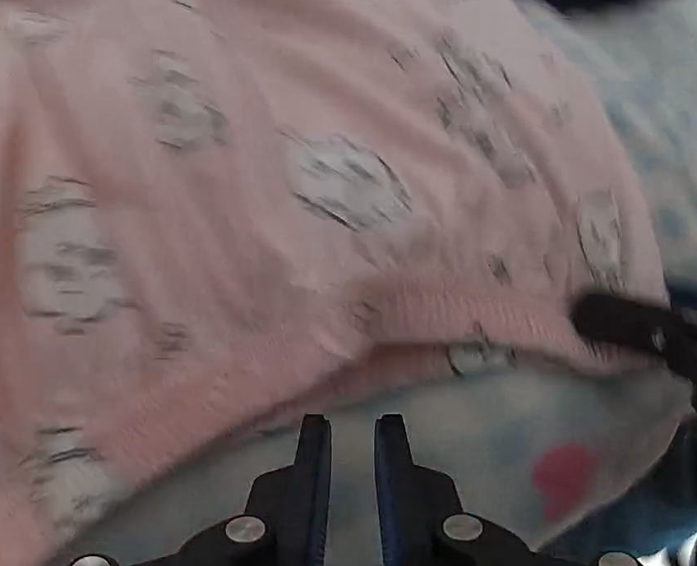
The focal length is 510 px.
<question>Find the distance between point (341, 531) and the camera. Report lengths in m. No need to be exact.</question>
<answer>0.13 m</answer>
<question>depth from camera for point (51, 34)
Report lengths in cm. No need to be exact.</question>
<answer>17 cm</answer>
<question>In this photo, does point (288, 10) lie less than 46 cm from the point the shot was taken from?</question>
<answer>yes</answer>
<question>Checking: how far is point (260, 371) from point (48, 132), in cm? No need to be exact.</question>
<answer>11 cm</answer>
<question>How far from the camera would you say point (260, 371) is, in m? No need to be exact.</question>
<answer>0.13 m</answer>
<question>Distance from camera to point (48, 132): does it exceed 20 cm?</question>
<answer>no</answer>
